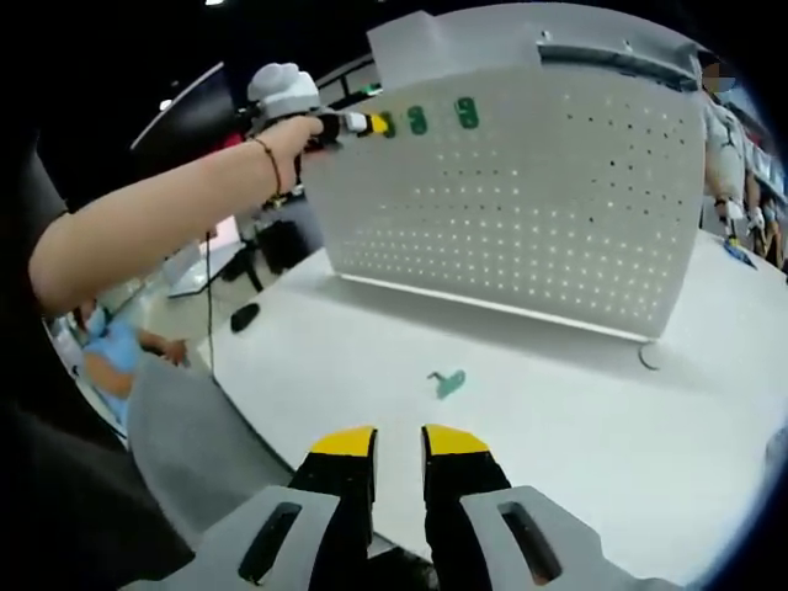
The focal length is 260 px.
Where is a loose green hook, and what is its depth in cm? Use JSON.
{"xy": [446, 382], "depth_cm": 31.3}
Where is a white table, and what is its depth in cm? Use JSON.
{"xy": [592, 420], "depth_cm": 22.8}
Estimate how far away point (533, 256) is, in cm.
33.6
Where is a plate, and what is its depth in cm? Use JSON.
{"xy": [531, 197], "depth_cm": 28.7}
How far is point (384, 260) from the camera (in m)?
0.52
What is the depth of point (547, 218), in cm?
29.1
